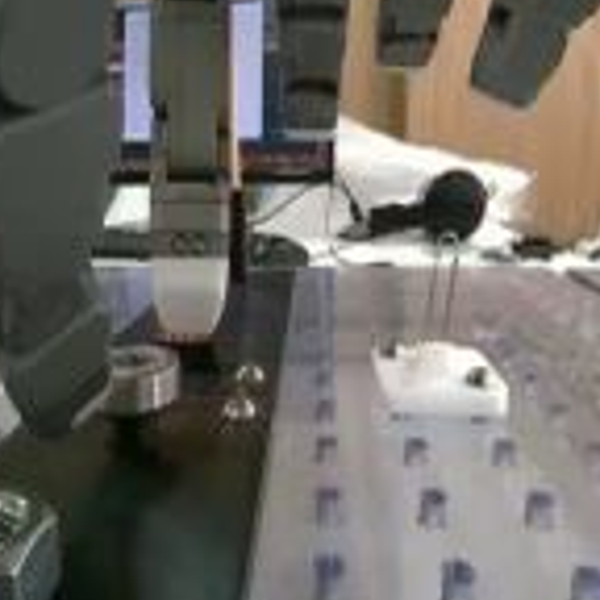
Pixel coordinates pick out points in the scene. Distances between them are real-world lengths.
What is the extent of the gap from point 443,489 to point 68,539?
8.5 cm

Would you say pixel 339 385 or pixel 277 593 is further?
pixel 339 385

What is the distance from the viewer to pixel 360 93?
2.69m

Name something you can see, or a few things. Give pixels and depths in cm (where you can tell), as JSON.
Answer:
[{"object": "silver ring-shaped bearing", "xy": [143, 381]}, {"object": "black strip", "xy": [177, 518], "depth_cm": 11.4}]

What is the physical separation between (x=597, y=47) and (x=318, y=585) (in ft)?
9.24

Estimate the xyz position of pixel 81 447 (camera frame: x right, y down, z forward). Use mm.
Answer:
(-54, 27, 139)

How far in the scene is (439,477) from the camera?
5.76 inches

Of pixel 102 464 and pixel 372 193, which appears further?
pixel 372 193

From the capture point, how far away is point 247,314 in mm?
257

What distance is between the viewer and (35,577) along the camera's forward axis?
7.4cm

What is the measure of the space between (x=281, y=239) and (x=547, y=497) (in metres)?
0.66

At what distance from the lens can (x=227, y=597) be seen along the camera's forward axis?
0.10m

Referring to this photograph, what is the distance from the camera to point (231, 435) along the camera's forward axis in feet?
0.49

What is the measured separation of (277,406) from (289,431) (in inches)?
0.64

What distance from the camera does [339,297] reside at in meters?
0.32

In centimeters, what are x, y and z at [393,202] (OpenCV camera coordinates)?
(17.8, -14.2, 109.5)

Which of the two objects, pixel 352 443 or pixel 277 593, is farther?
pixel 352 443

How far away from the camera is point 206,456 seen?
0.14 meters
